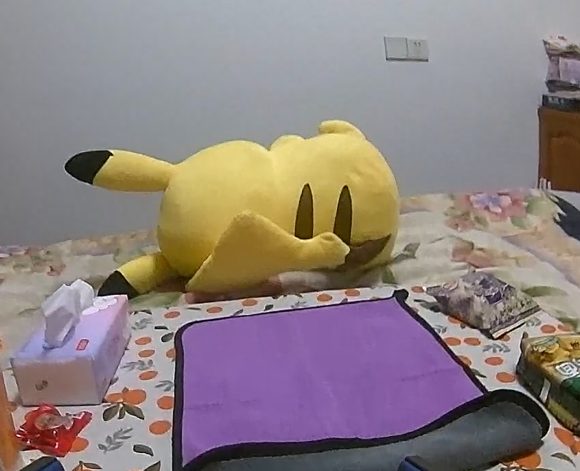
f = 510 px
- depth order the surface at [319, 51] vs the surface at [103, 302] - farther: surface at [319, 51]
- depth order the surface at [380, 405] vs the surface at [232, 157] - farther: surface at [232, 157]
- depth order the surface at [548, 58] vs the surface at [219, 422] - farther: surface at [548, 58]
